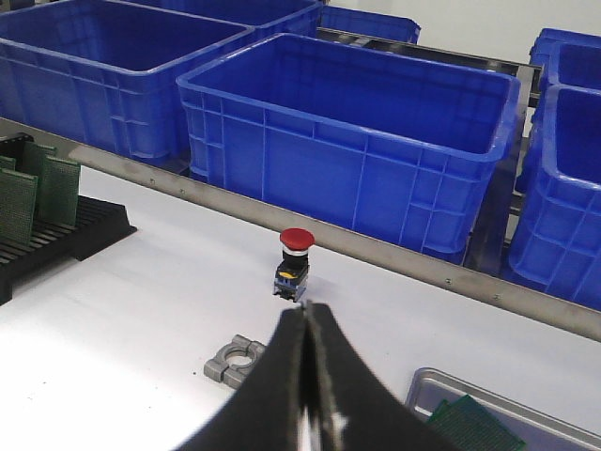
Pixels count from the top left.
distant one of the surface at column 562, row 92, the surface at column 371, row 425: surface at column 562, row 92
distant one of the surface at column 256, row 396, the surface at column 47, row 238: surface at column 47, row 238
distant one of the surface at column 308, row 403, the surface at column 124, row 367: surface at column 124, row 367
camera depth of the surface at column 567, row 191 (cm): 47.8
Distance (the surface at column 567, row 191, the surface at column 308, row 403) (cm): 47.6
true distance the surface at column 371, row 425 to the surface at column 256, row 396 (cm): 2.0
